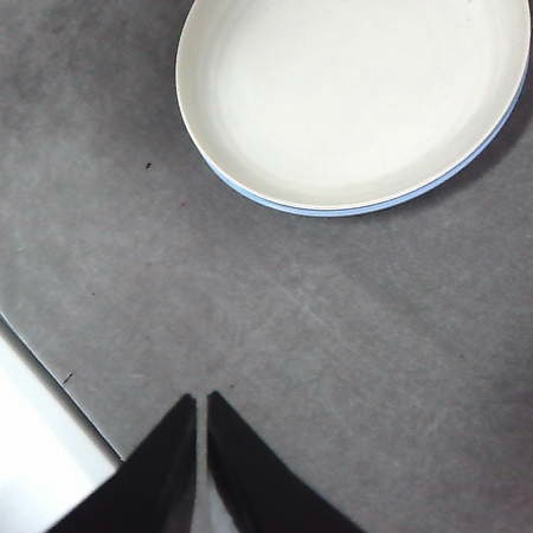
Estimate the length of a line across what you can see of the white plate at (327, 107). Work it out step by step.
Real span ≈ 18.8 cm
Edge pixels: (180, 107), (512, 107)
Apparent span = 512 − 180 = 332 px
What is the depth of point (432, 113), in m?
0.311
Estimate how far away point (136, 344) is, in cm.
34.7
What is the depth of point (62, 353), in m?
0.363
